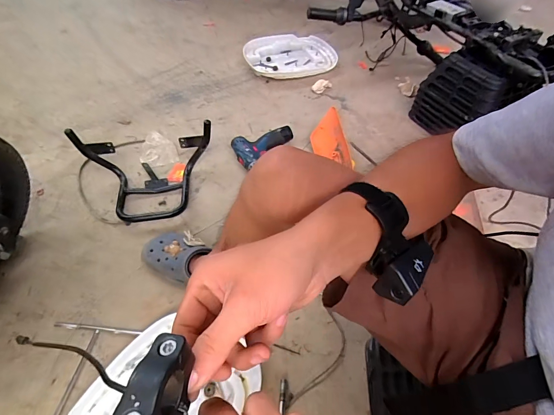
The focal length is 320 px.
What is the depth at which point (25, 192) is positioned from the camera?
0.71m

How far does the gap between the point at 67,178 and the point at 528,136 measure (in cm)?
98.8

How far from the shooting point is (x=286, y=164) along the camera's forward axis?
0.34 meters

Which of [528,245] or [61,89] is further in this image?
[61,89]

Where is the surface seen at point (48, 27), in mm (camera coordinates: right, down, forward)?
(-914, -723, 1319)

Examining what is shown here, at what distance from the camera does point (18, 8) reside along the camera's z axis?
4.547 ft

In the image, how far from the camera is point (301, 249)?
219 mm

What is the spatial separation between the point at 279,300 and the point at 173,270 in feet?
1.74

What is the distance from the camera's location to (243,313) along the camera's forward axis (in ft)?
0.65

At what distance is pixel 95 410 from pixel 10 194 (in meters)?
0.46

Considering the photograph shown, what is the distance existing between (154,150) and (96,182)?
0.17 meters

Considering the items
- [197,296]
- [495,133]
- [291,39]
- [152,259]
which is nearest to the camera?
[197,296]

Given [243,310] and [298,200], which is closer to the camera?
[243,310]

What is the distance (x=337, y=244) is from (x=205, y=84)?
1.08 metres

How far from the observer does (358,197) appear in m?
0.27

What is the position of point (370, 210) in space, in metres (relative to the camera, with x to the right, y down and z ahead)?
(0.078, 0.002, 0.263)

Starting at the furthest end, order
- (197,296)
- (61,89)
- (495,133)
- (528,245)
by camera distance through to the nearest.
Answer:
(61,89), (528,245), (495,133), (197,296)

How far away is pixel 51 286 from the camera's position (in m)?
0.71

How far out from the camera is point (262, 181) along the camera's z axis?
1.150 ft

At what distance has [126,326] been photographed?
0.66m

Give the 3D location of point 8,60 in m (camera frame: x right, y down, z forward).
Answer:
(-0.967, -0.533, 1.194)

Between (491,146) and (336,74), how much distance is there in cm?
106.4

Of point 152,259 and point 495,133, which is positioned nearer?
point 495,133
